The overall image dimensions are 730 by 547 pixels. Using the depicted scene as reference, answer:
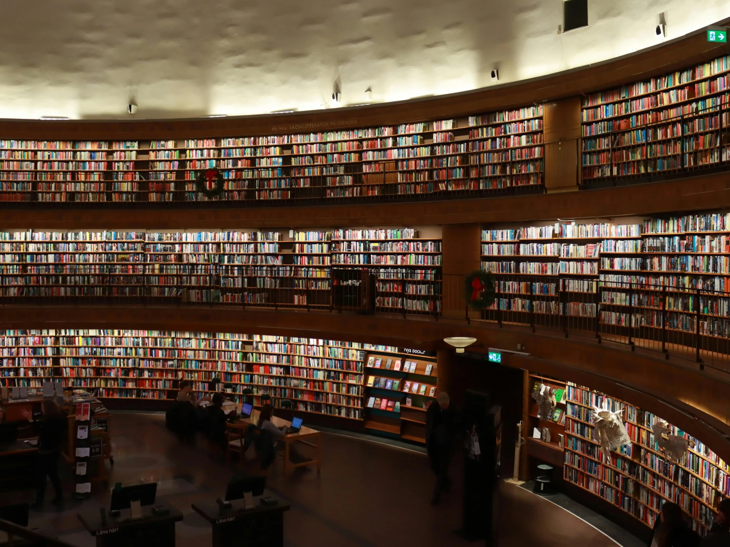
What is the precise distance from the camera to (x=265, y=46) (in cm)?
1031

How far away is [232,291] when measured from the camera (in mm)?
12637

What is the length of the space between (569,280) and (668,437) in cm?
332

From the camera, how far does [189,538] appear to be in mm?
7028

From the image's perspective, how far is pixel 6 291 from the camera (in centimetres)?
1287

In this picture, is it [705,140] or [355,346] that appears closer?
[705,140]

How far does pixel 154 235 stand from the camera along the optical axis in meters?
12.9

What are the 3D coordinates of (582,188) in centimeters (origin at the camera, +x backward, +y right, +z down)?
(-899, 285, -111)

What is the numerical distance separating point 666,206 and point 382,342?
4564mm

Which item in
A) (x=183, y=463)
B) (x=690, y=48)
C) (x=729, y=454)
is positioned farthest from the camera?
(x=183, y=463)

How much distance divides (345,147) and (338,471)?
5.31 m

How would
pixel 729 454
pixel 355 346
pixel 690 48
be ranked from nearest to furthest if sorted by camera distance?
pixel 729 454 < pixel 690 48 < pixel 355 346

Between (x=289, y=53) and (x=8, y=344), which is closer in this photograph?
(x=289, y=53)

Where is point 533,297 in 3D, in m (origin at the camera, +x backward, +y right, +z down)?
(-9.43, 2.30, 0.32)

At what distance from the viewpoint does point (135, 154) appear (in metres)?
12.9

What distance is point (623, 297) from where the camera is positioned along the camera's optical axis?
8.18 meters

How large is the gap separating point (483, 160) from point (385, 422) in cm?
438

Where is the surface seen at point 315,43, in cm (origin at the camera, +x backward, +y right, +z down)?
(-1016, -72, -335)

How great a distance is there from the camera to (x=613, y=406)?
738 cm

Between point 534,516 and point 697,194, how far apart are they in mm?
3845

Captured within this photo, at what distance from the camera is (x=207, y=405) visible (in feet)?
34.3

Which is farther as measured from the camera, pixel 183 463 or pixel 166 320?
pixel 166 320

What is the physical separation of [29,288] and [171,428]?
4.20 meters
